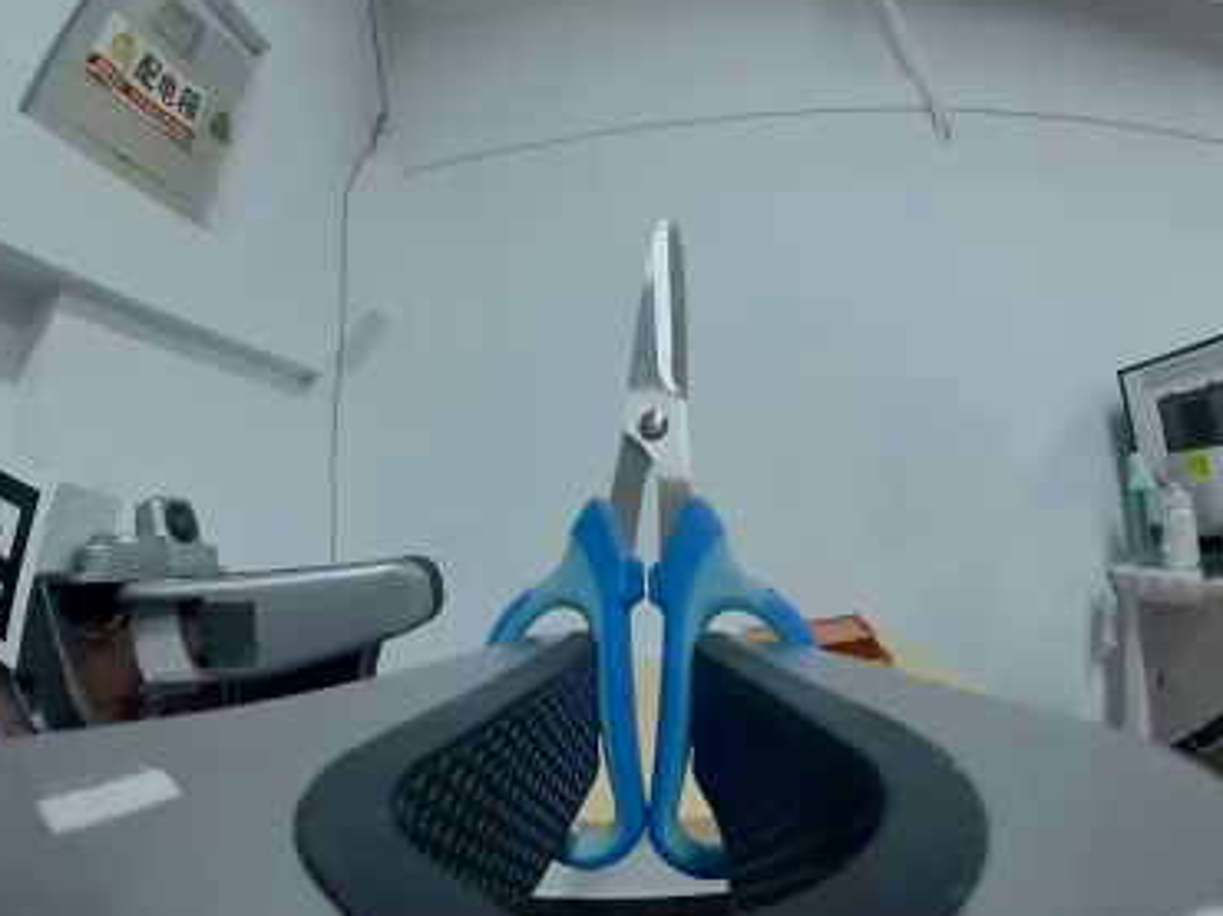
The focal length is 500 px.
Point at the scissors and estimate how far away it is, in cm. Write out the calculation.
Pixel: (599, 583)
Endpoints: (575, 526), (802, 618)
Size in pixels = √((802 − 575)² + (618 − 526)²) = 245 px
Actual size ≈ 5.6 cm
Depth = focal length × actual size / size in pixels = 500 × 5.6 / 245 = 11.4 cm
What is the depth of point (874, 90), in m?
1.34
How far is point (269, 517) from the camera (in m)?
0.96
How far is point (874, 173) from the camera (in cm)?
128.1
